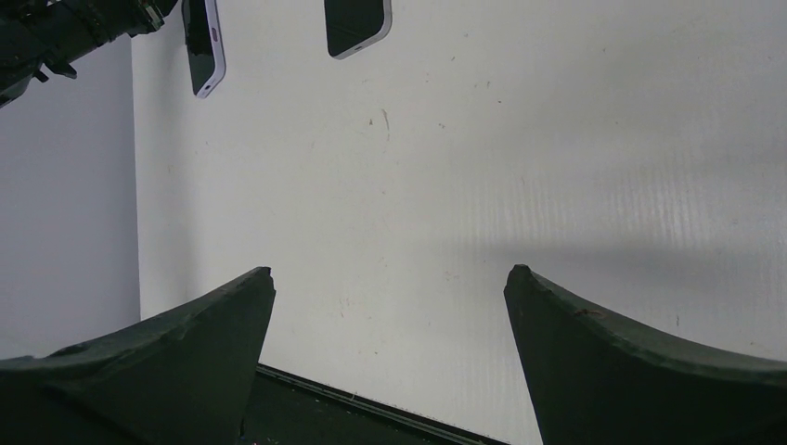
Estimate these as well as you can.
[request] Does the phone at 345,27 lie on the left-hand or right-hand side of the gripper? Tell me briefly.
[reply] I'd say left.
[request] How far ahead along the tool axis is the phone at 345,27 from the TCP? Tell me briefly.
[reply] Around 266 mm to go.
